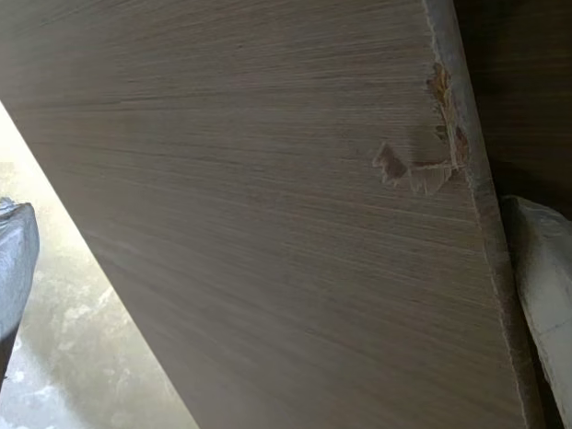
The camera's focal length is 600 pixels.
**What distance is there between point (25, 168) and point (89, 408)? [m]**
approximately 0.212 metres

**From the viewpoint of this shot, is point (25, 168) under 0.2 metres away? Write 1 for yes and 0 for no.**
0

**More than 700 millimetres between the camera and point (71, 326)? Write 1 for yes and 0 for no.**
0

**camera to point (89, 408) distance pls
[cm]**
approximately 48.3 centimetres

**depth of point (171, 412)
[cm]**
approximately 53.7 centimetres

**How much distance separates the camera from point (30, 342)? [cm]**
approximately 45.8 centimetres

